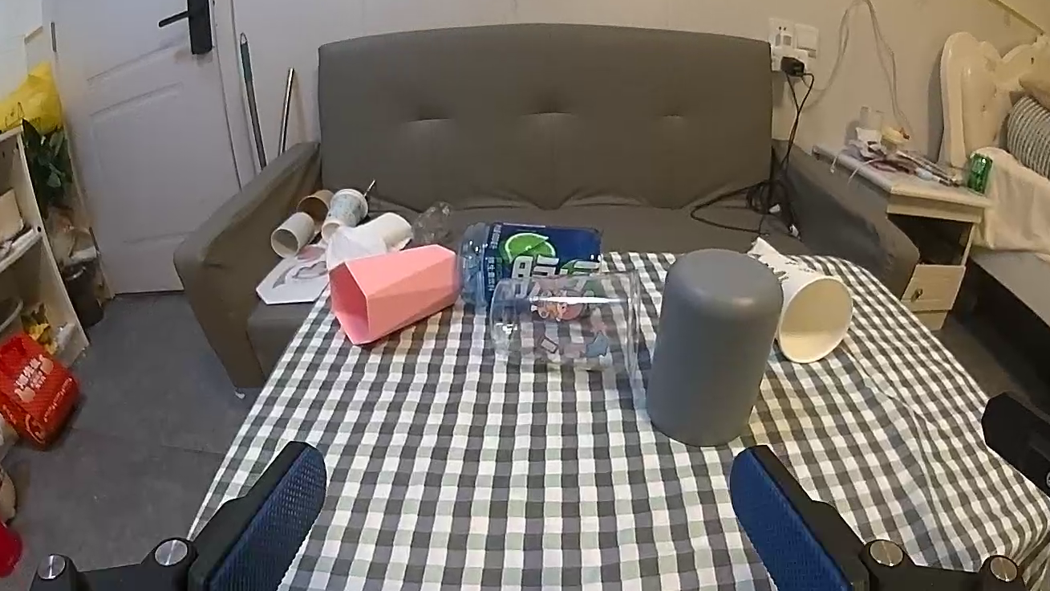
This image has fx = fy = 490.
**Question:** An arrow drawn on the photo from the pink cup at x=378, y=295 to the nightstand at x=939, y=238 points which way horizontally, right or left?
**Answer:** Right

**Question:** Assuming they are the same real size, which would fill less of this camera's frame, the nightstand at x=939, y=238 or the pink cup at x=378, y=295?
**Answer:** The nightstand

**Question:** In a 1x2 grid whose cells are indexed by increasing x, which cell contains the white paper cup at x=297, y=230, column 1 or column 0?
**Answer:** Column 0

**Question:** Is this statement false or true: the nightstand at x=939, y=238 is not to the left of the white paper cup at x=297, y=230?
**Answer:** True

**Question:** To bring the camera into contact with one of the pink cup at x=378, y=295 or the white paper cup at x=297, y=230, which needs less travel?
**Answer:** The pink cup

